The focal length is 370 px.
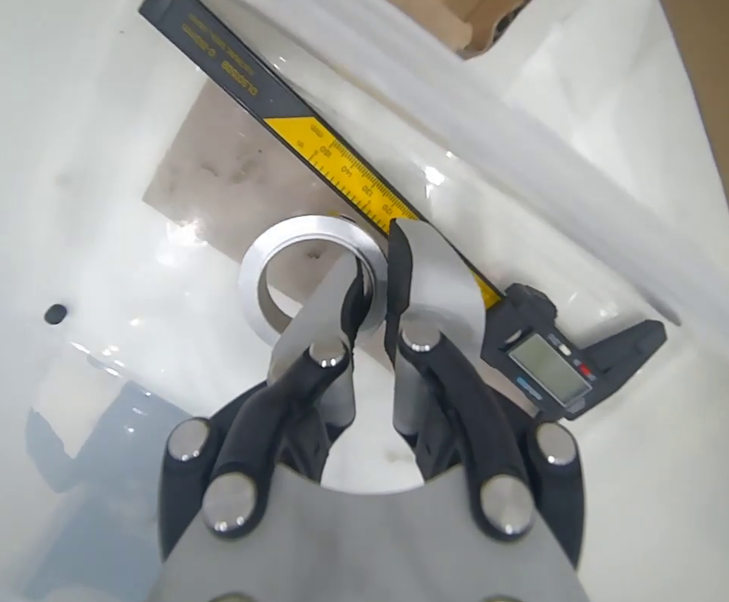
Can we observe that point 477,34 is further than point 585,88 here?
No

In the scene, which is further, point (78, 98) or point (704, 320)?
point (704, 320)

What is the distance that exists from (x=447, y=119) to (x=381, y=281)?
0.06 meters

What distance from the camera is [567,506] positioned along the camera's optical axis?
2.52 inches

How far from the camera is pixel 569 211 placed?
0.448 feet

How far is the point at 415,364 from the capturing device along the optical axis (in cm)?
8.3

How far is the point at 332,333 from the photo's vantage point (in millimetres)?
94

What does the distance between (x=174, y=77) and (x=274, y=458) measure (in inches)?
5.01

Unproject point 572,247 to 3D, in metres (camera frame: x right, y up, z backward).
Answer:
(0.085, 0.021, -0.144)

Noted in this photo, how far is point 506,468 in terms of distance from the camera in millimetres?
64

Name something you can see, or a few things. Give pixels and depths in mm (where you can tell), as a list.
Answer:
- flat brownish plate (209, 170): 134 mm
- silver metal ring (270, 274)

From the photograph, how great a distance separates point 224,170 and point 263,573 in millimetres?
124

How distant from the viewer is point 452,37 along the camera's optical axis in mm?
56

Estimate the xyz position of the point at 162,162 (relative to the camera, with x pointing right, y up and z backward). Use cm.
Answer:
(-7.7, 5.2, -13.4)

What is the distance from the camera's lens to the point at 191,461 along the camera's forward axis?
7.1 cm

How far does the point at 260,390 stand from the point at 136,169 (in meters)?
0.11

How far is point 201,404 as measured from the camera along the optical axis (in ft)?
0.64
